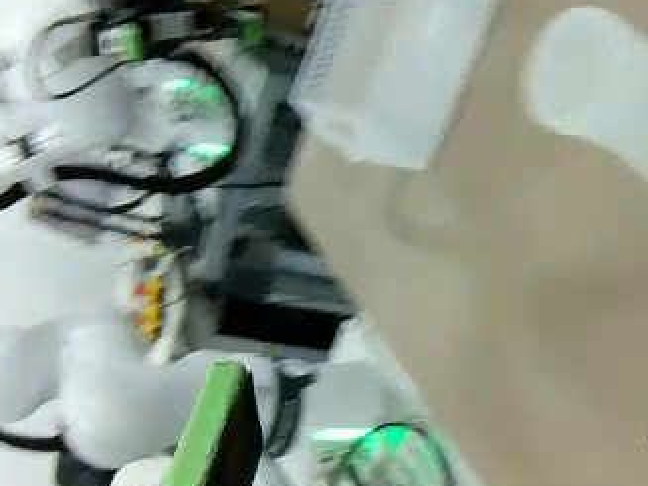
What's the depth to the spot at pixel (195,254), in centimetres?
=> Around 203.3 cm.
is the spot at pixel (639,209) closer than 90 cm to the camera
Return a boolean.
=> true
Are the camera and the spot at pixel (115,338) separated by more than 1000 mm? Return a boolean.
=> false
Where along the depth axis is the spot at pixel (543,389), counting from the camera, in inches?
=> The spot at pixel (543,389) sits about 18.2 in away.
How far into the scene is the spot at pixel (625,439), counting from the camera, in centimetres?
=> The spot at pixel (625,439) sits about 38.8 cm away.
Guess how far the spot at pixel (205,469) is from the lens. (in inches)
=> 4.5 in from the camera.
